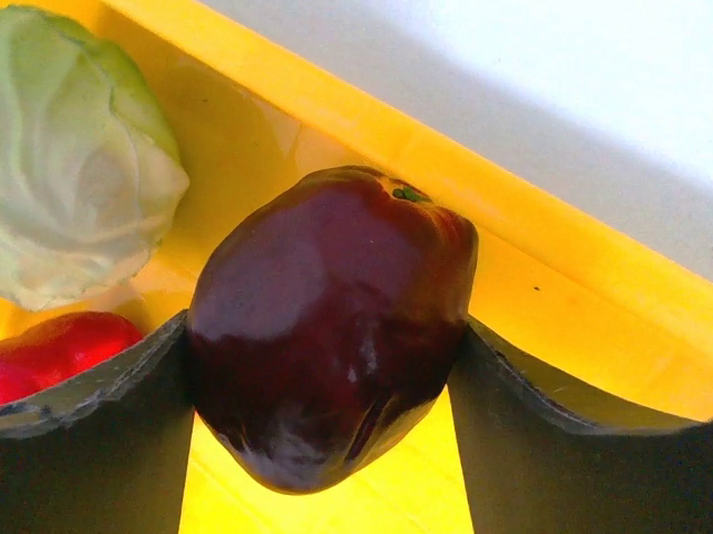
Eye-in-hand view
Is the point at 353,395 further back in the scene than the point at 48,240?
No
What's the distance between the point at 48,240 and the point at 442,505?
157 millimeters
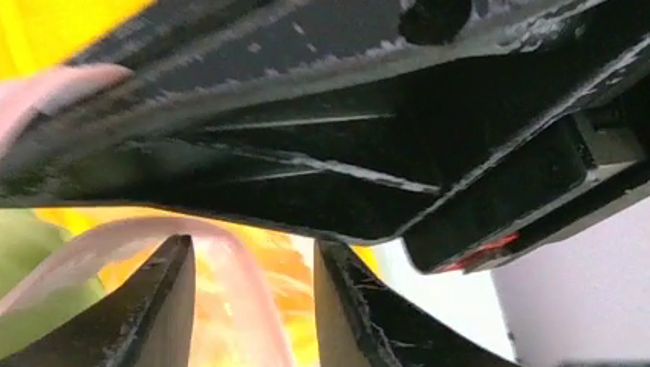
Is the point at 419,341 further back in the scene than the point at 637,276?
No
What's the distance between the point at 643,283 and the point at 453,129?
732 millimeters
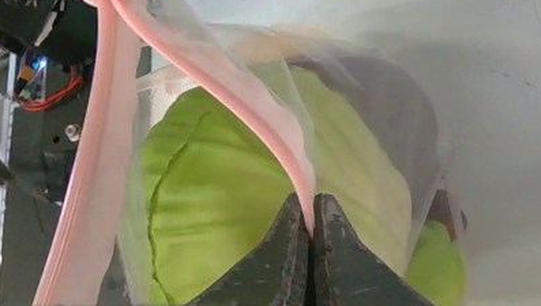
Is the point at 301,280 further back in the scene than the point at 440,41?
No
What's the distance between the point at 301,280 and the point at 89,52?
433 millimeters
